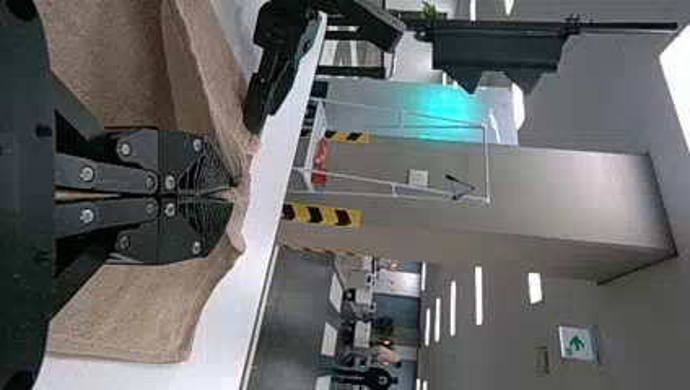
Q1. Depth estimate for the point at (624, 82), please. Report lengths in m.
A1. 2.684

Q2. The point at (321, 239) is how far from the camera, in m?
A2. 2.734

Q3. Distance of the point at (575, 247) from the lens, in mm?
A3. 2223

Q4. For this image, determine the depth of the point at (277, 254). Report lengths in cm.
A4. 330.5

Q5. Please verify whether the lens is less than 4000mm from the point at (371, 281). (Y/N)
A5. N

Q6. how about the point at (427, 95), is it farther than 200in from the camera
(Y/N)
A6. N

